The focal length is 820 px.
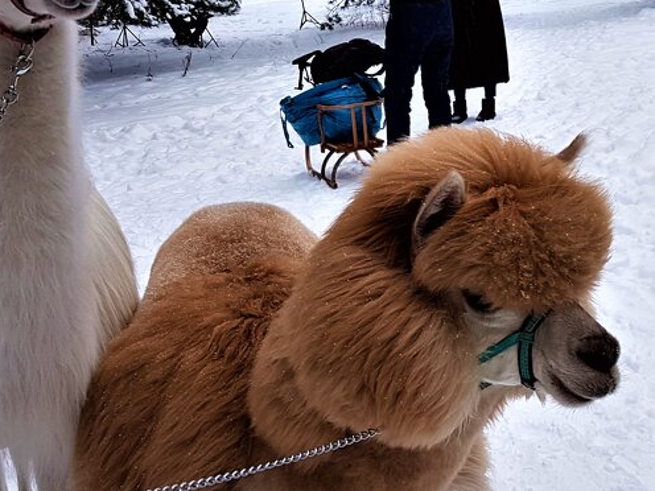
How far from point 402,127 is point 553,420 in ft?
11.9

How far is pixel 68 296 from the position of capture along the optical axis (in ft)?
6.62

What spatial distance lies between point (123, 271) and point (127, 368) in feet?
1.89

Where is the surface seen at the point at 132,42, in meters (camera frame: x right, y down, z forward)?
(-3.64, -3.89, 16.51)

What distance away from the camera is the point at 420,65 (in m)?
6.68

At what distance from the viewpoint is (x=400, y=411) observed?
1.40 metres

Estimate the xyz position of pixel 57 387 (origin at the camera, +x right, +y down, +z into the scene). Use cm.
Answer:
(-61, 33, 206)

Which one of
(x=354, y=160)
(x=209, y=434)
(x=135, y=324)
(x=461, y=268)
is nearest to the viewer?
(x=461, y=268)

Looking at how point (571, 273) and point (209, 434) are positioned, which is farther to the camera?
point (209, 434)

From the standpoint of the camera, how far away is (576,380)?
136 centimetres

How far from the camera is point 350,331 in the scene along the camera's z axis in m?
1.41

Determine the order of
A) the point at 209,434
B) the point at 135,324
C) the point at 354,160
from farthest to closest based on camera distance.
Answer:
the point at 354,160
the point at 135,324
the point at 209,434

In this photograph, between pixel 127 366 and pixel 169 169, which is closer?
pixel 127 366

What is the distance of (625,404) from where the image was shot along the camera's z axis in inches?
132

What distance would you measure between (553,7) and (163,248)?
1424cm

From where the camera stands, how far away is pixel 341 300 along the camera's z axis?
56.6 inches

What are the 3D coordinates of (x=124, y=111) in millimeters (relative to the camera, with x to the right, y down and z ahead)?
(-2311, -1571, 10099)

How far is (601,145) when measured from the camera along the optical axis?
20.4ft

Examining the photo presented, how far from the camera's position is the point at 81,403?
214 cm

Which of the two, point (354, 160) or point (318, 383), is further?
point (354, 160)

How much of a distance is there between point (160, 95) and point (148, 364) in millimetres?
9245

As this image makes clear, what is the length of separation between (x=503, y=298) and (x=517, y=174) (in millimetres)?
231

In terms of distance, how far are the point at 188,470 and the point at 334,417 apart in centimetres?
48
